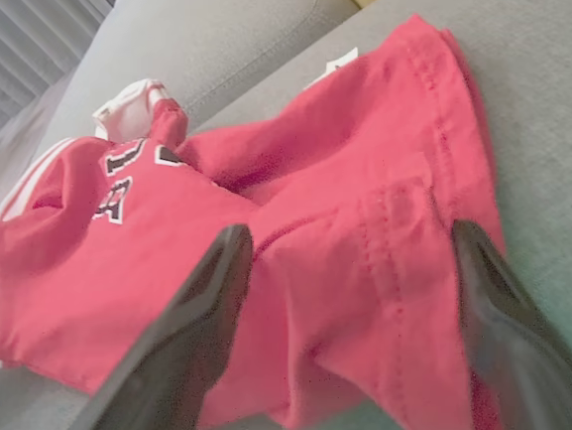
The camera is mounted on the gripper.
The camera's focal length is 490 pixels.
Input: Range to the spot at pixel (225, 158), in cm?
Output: 24.2 centimetres.
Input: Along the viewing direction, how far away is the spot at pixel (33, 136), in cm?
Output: Depth: 287.5 centimetres.
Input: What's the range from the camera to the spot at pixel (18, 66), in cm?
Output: 367.2 centimetres.
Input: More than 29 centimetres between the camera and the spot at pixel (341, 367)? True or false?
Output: False.
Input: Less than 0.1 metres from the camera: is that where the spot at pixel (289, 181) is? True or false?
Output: False.
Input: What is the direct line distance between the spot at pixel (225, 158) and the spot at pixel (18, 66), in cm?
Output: Straight line: 404.6 centimetres.
